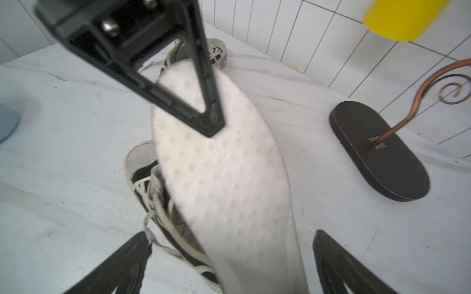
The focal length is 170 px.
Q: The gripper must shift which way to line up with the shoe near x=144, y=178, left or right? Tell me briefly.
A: The shoe near x=144, y=178 is positioned to the gripper's left.
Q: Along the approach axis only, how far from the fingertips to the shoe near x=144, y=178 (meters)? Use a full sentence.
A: The gripper's remaining advance to be level with the shoe near x=144, y=178 is 0.127 meters.
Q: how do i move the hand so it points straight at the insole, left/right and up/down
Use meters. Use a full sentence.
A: Relative to where the gripper currently aims, the insole lies 0.004 meters to the left and 0.024 meters up.
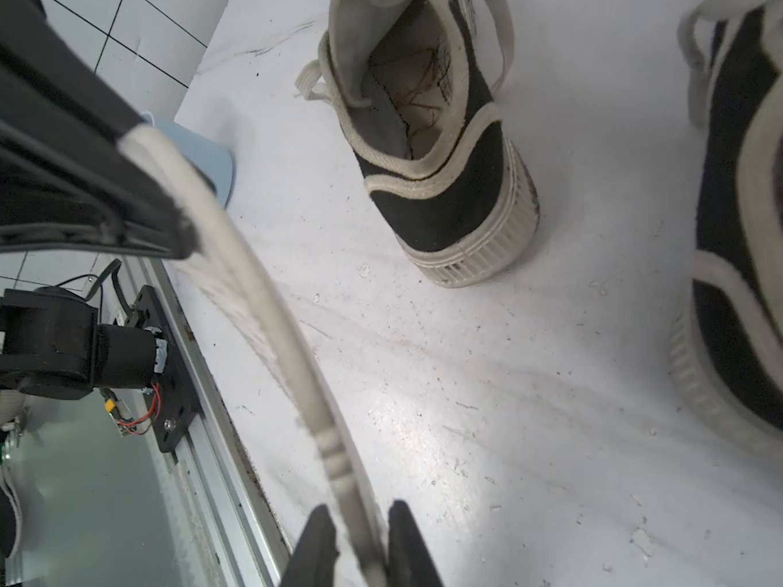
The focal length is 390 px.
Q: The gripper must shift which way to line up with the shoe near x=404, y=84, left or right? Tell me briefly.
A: The shoe near x=404, y=84 is positioned to the gripper's right.
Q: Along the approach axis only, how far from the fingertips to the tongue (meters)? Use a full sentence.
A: The gripper's remaining advance to be level with the tongue is 0.188 meters.
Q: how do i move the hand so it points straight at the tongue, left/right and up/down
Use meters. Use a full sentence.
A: Relative to where the gripper currently aims, the tongue lies 0.003 meters to the right and 0.126 meters up.
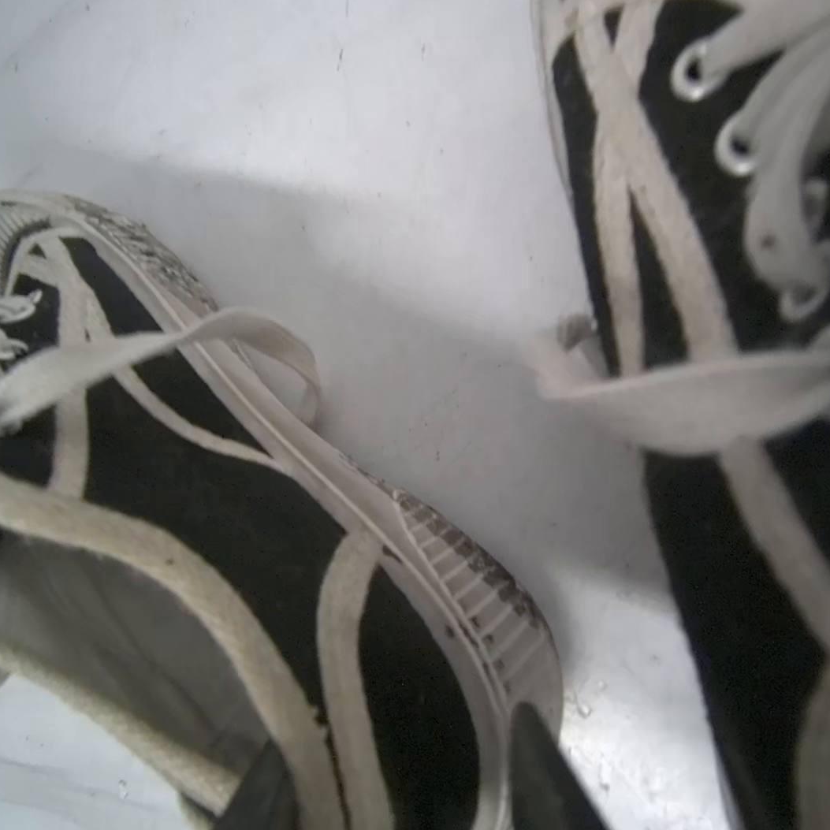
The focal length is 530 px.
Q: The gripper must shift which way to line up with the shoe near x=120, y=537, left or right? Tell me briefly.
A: The shoe near x=120, y=537 is positioned to the gripper's left.
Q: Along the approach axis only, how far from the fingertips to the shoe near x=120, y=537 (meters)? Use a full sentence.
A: The gripper's remaining advance to be level with the shoe near x=120, y=537 is 0.014 meters.
